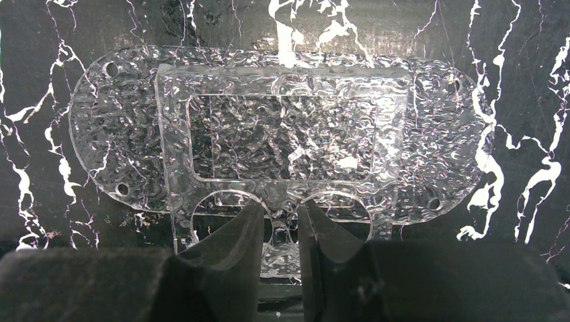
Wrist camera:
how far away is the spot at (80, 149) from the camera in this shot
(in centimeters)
20.9 cm
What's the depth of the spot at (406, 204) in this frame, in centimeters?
21.6 cm
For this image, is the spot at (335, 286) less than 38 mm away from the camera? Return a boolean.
false
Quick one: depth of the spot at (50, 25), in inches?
7.5 in
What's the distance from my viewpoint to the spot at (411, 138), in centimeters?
20.5 cm
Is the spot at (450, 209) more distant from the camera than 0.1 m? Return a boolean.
true
